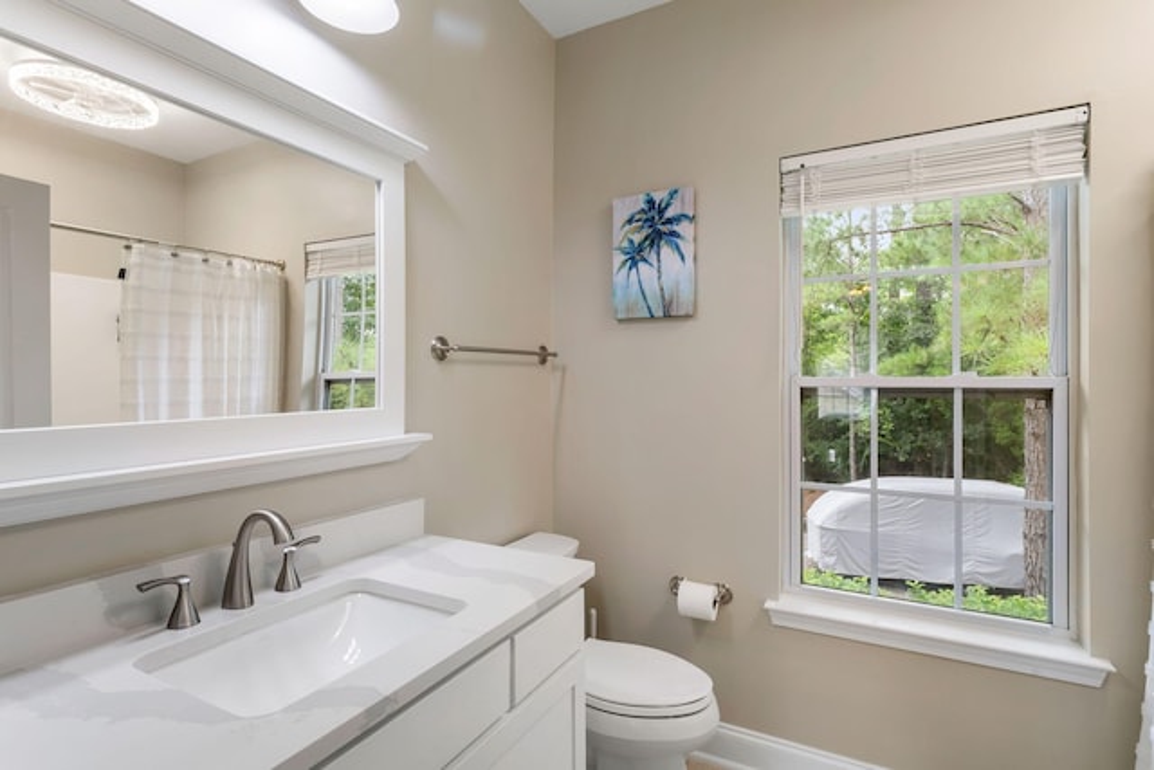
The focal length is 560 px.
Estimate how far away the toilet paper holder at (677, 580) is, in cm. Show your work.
Endpoints: (668, 583), (733, 596)
Actual span ≈ 22.8 cm
Apparent span = √((733 - 668)² + (596 - 583)²) = 66 px
Distance from the camera = focal length · actual span / apparent span = 560 · 22.8 / 66 = 193.5 cm
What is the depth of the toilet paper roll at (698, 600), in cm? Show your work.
Endpoints: (676, 600), (719, 600)
Actual span ≈ 14.3 cm
Apparent span = 719 - 676 = 43 px
Distance from the camera = focal length · actual span / apparent span = 560 · 14.3 / 43 = 186.2 cm
